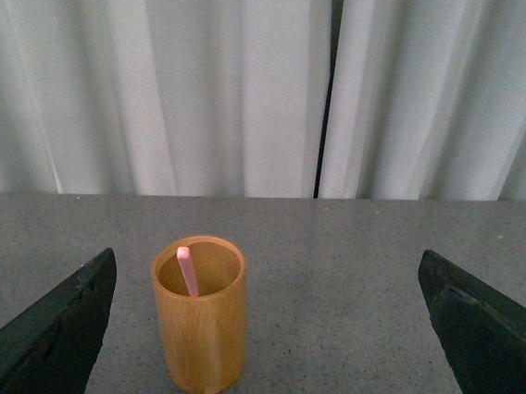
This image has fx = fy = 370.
Q1. How far should the end effector advance along its axis to be level with the orange-brown wood-grain cylindrical holder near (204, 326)?
1: 12.0 cm
2: 5.8 cm
3: 25.0 cm
4: 2.8 cm
A1. 1

Q2. For the fingers to point straight at the orange-brown wood-grain cylindrical holder, how much horizontal and vertical travel is needed?
1: left 3.0 cm and down 18.3 cm
2: right 3.0 cm and up 18.3 cm
3: right 3.0 cm and down 18.3 cm
4: left 3.0 cm and up 18.3 cm
A2. 1

Q3. How far to the left or right of where the gripper is pointing is the thin straight salmon-pink stick?
1: left 3.6 cm
2: right 3.6 cm
A3. 1

Q4. After going 4.5 cm forward, am I still short of the thin straight salmon-pink stick?
1: No
2: Yes
A4. 2

